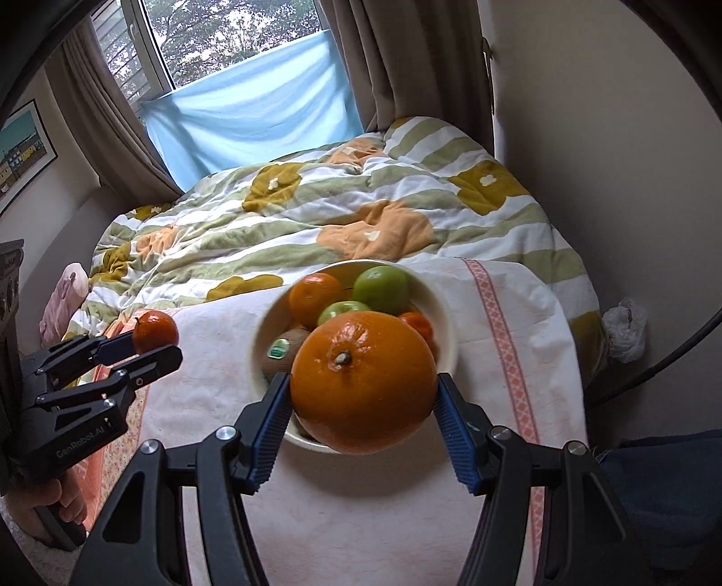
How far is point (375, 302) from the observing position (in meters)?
0.254

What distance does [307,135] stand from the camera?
3.932 ft

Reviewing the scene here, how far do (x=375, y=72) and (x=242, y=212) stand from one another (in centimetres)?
72.8

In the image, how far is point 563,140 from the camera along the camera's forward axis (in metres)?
0.560

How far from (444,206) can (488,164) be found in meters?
0.275

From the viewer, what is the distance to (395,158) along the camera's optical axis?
89.4cm

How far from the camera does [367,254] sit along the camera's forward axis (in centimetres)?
60.6

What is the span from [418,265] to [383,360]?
0.854 feet

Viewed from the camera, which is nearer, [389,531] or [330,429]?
[330,429]

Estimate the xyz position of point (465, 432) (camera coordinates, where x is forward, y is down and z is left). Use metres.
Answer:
(0.076, 0.039, -0.032)

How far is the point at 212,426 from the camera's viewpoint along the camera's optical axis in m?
0.252

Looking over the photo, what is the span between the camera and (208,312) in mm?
361

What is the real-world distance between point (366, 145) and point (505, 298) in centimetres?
95.1

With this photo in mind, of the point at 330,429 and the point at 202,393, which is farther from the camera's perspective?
the point at 202,393

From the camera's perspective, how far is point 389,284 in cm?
25.1

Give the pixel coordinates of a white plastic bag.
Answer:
[625,329]

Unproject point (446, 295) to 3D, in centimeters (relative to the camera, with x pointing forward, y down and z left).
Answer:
(28.9, -1.3, -9.1)

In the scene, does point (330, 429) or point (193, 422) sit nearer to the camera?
point (330, 429)
